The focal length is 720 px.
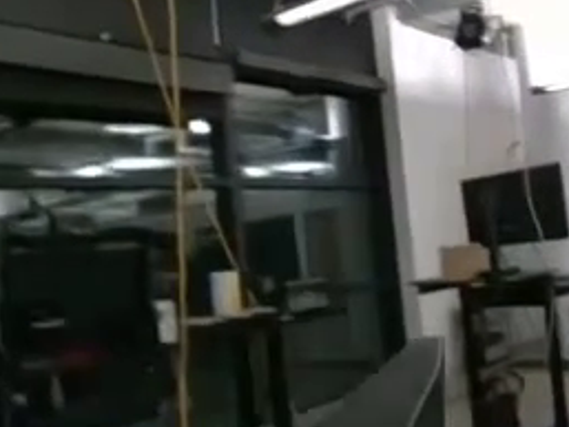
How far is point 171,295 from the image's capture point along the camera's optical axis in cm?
284.2

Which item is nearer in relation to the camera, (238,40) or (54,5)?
(54,5)

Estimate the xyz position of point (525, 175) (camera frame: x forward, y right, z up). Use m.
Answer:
(3.280, 1.137, 0.183)

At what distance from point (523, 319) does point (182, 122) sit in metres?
2.415

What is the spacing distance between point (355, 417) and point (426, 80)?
5.467 meters

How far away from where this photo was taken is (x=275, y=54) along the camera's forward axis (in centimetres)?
510.1

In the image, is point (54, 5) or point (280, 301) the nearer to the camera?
point (280, 301)

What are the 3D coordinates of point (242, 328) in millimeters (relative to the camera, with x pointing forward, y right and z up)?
(3089, -157, -477)

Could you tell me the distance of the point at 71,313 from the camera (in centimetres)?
255.2

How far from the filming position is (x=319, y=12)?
14.649 feet

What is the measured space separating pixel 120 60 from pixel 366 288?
2281 mm

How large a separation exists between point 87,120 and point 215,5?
1.138m

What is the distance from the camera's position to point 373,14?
5543mm

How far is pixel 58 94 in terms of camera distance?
4.349 metres

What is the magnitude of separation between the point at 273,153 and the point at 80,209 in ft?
4.359

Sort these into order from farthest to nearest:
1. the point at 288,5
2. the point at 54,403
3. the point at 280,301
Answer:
the point at 288,5 → the point at 54,403 → the point at 280,301

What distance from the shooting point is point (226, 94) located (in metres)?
4.961

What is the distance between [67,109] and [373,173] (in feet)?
7.255

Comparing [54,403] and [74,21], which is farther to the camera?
[74,21]

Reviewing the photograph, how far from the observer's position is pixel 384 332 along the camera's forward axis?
5.467m

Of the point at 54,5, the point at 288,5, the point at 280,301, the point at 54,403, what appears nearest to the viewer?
the point at 280,301

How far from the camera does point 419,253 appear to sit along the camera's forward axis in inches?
201.80

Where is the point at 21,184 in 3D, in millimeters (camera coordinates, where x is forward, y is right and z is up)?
(4206, -1325, 143)
